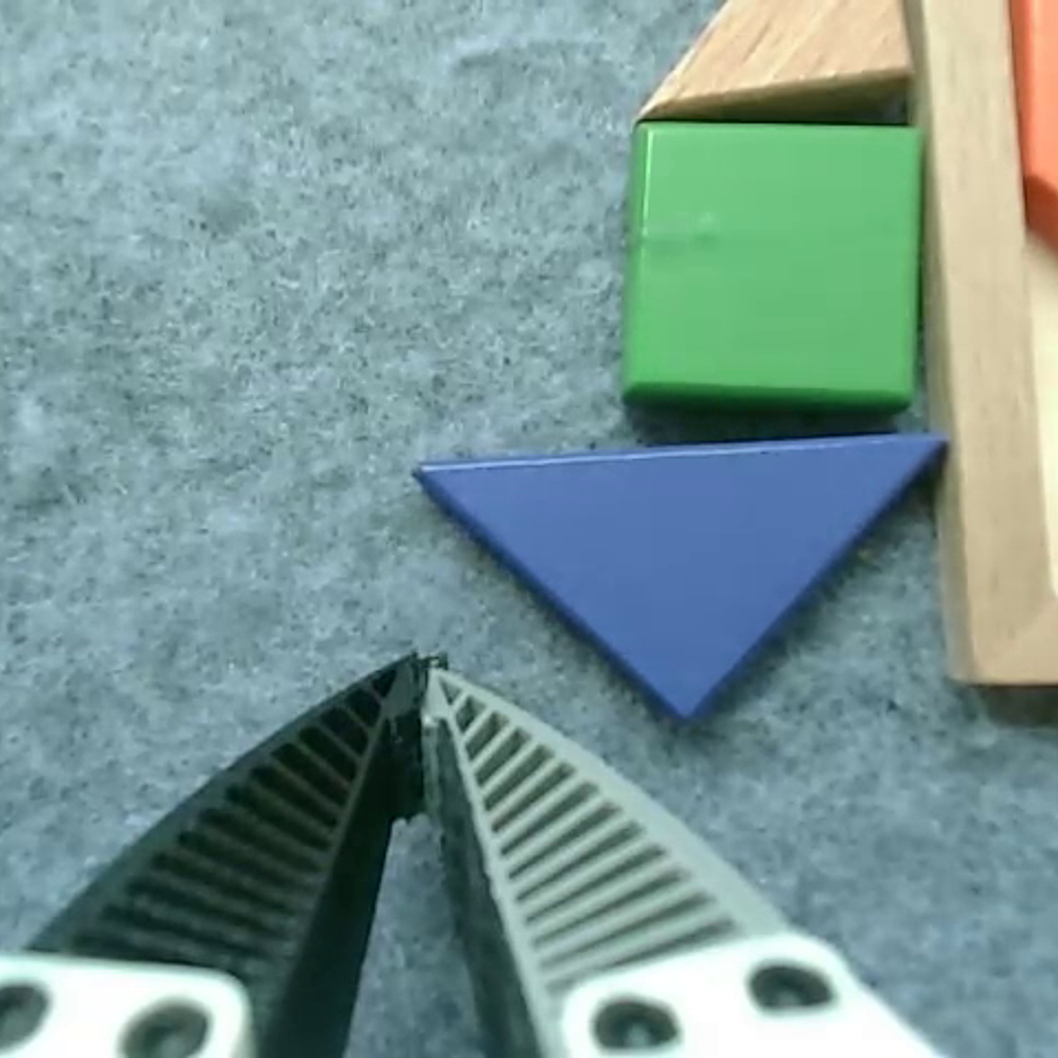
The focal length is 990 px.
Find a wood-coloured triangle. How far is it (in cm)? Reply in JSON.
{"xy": [796, 65], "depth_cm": 11.9}
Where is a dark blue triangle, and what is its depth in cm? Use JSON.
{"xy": [695, 538], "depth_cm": 11.6}
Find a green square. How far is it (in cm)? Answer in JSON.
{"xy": [774, 261], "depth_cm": 11.7}
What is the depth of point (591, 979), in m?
0.075
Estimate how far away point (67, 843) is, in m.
0.129
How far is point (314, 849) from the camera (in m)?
0.093
